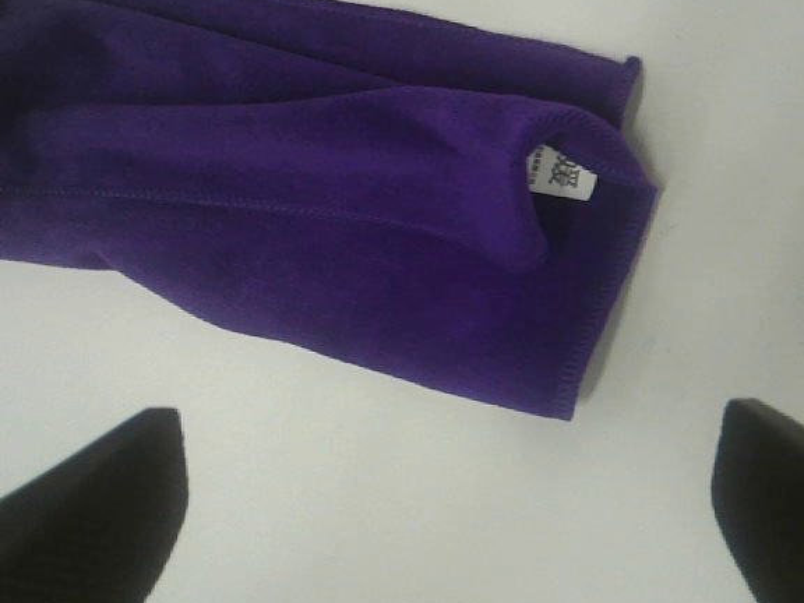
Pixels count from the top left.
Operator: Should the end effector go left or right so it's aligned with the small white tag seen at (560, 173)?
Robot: Right
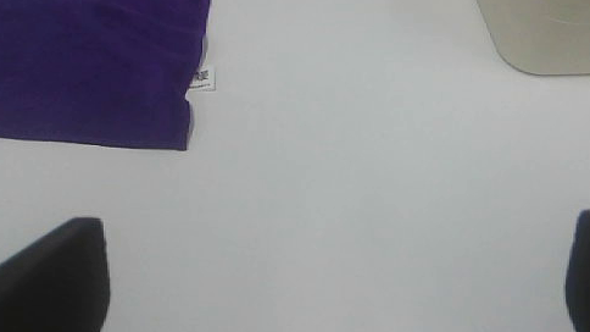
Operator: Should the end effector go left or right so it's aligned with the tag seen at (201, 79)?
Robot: Left
